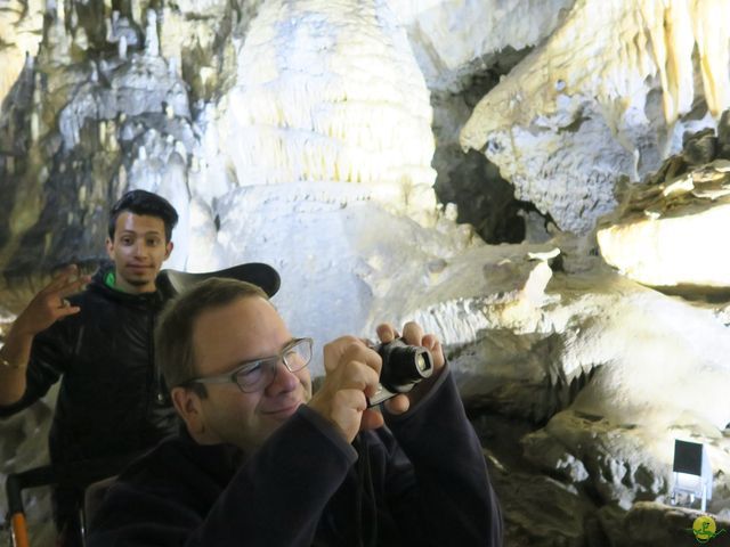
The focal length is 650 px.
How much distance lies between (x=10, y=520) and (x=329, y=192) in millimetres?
2895

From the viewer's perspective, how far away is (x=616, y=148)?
210 inches

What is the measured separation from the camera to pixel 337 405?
2.14 ft

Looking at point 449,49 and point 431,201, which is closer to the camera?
point 431,201

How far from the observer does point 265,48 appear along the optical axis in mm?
4074

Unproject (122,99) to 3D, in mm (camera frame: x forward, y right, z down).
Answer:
(4184, -1550, -1113)

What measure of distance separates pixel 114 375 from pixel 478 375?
7.26 ft

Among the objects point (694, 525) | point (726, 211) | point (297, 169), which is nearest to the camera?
point (694, 525)

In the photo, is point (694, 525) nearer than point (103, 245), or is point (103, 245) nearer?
point (694, 525)

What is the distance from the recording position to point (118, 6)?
4.56 m

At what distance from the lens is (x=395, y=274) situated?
12.1ft

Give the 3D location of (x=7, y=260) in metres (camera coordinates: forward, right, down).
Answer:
(4.13, -2.26, -0.08)

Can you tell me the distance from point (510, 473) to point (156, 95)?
10.6 feet

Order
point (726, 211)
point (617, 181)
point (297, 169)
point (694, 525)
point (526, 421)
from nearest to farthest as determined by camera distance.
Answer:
point (694, 525) → point (726, 211) → point (526, 421) → point (297, 169) → point (617, 181)

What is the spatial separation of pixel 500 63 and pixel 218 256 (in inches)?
139

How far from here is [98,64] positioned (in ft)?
14.0

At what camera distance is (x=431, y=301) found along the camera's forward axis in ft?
10.8

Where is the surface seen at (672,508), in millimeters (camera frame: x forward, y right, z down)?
(1814, 853, 653)

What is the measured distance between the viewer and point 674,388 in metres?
2.51

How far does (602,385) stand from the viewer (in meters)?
2.70

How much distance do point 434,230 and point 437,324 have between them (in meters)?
0.92

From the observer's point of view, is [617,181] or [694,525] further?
[617,181]

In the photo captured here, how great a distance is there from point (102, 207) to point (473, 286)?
2.42 metres
